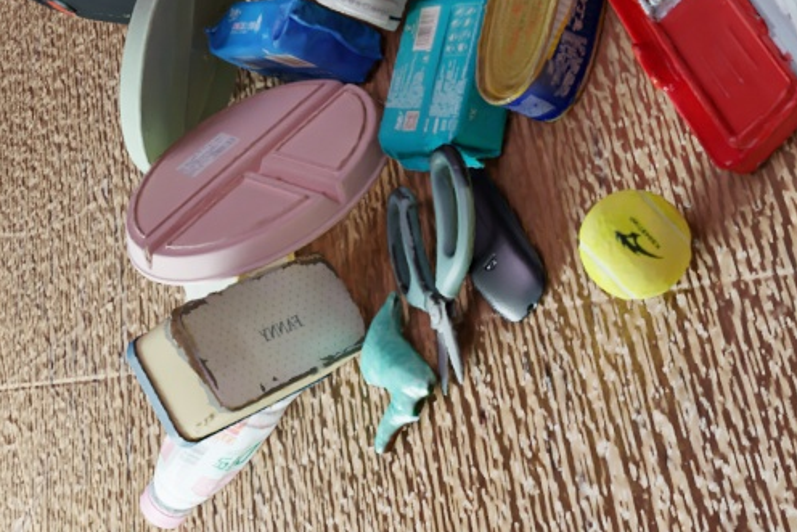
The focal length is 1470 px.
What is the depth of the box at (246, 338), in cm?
103.6
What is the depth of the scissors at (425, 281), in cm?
100.9
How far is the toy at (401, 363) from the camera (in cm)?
103.3
